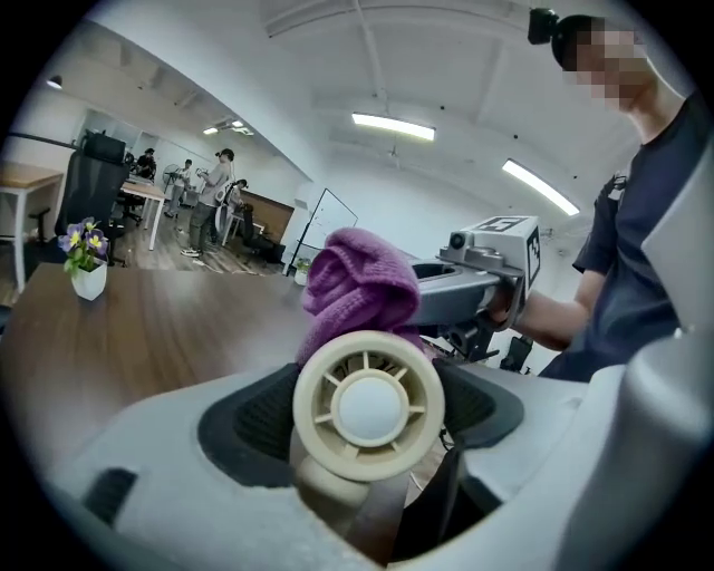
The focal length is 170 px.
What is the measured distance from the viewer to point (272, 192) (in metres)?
3.865

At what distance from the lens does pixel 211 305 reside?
1.207 feet

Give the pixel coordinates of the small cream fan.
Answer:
(368, 408)

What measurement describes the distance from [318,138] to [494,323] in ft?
13.904

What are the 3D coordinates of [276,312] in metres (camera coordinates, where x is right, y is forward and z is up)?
(-0.287, 0.518, -0.101)

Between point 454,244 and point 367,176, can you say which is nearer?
point 454,244

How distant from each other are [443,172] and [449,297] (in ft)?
12.100

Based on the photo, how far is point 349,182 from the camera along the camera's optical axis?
11.264 ft

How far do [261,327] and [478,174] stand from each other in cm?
370.1

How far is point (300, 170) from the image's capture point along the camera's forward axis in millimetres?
2988

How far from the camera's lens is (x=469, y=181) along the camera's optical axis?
2592 mm

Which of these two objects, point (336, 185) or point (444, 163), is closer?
point (444, 163)

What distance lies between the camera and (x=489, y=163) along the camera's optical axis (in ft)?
6.644

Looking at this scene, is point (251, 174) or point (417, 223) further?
point (251, 174)

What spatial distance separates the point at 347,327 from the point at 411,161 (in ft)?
12.544

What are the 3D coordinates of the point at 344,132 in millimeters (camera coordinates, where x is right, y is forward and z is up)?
(-392, 2830, 3148)

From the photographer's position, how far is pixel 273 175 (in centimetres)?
381.3

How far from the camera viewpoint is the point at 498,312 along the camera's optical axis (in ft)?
0.439
